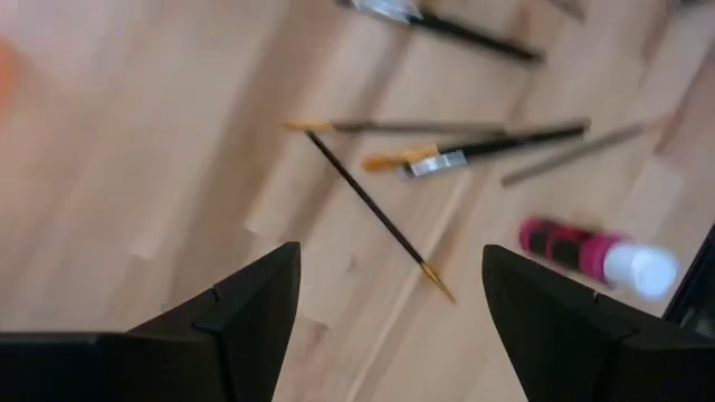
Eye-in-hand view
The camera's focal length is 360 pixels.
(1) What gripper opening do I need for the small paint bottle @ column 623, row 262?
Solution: 29 mm
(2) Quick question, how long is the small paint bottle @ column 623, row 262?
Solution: 102 mm
